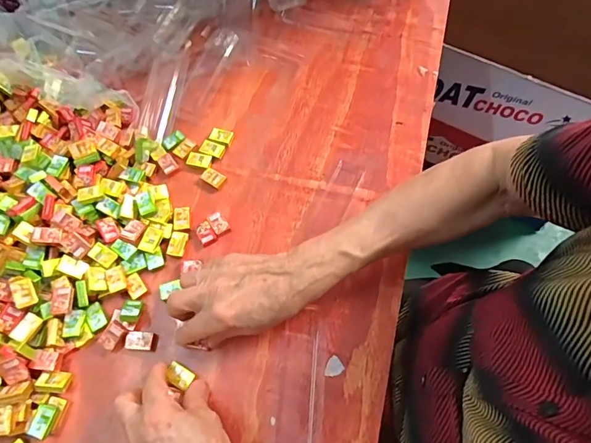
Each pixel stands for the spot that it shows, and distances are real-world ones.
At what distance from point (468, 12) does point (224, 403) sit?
3.601 ft

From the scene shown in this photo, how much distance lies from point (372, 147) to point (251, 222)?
16.6 cm

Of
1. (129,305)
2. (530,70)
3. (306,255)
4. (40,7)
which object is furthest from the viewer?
(530,70)

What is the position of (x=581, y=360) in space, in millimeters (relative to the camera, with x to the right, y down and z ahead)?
(175, 85, 256)

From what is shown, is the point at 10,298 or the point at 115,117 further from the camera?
the point at 115,117

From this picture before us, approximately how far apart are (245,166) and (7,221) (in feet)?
0.81

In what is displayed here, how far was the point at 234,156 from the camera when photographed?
1.593 ft

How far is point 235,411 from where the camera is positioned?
373 millimetres

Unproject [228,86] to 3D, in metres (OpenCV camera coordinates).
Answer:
(-0.086, -0.173, 0.536)

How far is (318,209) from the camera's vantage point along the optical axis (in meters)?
0.45

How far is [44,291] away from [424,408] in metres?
0.38

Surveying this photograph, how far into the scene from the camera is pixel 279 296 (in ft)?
1.14

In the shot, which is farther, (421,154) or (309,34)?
(309,34)

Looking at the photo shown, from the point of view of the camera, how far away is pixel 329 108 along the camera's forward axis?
1.673ft

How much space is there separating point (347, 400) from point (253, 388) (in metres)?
0.08

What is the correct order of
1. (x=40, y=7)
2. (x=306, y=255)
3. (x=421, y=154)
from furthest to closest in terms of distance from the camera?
(x=40, y=7) > (x=421, y=154) > (x=306, y=255)

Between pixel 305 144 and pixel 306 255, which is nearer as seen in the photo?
pixel 306 255

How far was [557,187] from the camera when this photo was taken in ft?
0.96

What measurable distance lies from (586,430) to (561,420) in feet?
0.05

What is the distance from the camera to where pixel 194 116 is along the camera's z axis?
50.9 centimetres

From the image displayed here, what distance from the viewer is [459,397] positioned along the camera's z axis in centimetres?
36.2

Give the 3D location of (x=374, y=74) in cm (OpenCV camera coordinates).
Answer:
(10.0, -18.8, 53.4)

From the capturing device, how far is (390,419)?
42.1 cm
